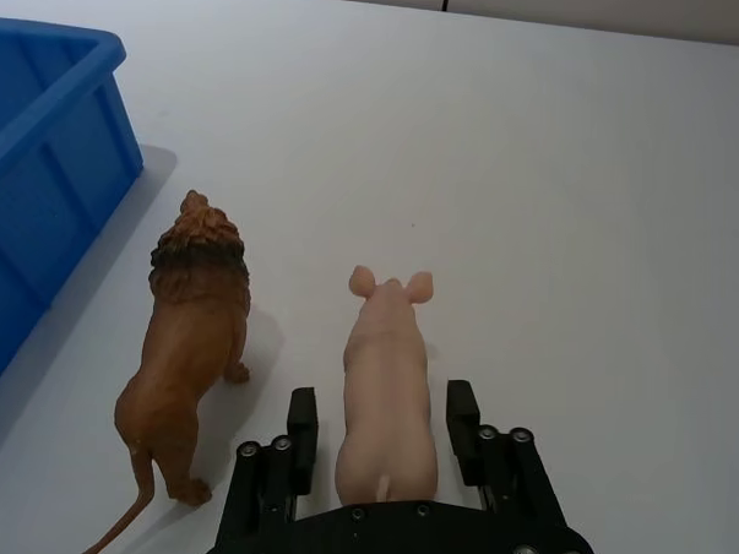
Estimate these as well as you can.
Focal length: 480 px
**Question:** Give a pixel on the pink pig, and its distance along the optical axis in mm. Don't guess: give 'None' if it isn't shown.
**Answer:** (390,352), 160 mm

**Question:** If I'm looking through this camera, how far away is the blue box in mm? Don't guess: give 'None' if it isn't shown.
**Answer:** 205 mm from the camera.

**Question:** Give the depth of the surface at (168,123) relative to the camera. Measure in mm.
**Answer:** It's about 310 mm away.

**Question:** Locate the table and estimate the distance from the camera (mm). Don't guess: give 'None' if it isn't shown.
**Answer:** (566,204), 274 mm

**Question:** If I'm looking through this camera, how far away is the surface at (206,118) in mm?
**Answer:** Somewhere near 315 mm.

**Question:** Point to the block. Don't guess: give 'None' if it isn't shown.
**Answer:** None

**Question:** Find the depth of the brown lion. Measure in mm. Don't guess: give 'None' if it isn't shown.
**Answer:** Around 149 mm.

